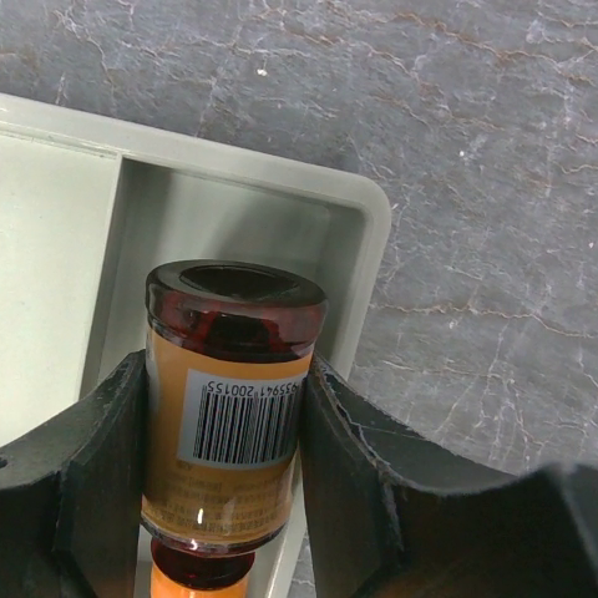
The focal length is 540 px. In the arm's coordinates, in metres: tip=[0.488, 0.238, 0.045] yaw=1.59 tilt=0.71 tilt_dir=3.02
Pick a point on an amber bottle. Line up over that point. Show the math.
Amber bottle: at (238, 411)
Spot straight below the gripper: (224, 361)
Gap right in the picture ≈ -0.001 m
Gap up in the picture ≈ -0.001 m
Picture right, in the arm's axes = (cos(yaw), sin(yaw)) = (cos(1.59), sin(1.59)) = (-0.019, 1.000)
Picture up, in the arm's axes = (-sin(yaw), cos(yaw)) = (-1.000, -0.019)
Move = gap right × picture right + gap up × picture up = -0.001 × (-0.019, 1.000) + (-0.001) × (-1.000, -0.019) = (0.001, -0.001) m
Goal = tip + move = (0.488, 0.238) + (0.001, -0.001) = (0.489, 0.237) m
Distance to move = √(0.001² + (-0.001)²) = 0.001 m
Lined up already (within 0.02 m)? 0.001 < 0.02, so yes
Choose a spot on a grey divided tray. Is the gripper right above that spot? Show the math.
Grey divided tray: at (4, 249)
Spot straight below the gripper: (224, 361)
Gap right in the picture ≈ -0.065 m
Gap up in the picture ≈ 0.028 m
Picture right, in the arm's axes = (cos(yaw), sin(yaw)) = (cos(1.59), sin(1.59)) = (-0.019, 1.000)
Picture up, in the arm's axes = (-sin(yaw), cos(yaw)) = (-1.000, -0.019)
Move = gap right × picture right + gap up × picture up = -0.065 × (-0.019, 1.000) + 0.028 × (-1.000, -0.019) = (-0.027, -0.066) m
Goal = tip + move = (0.488, 0.238) + (-0.027, -0.066) = (0.461, 0.172) m
Distance to move = √((-0.027)² + (-0.066)²) = 0.071 m
Lined up (within 0.02 m)? 0.071 ≥ 0.02, so no
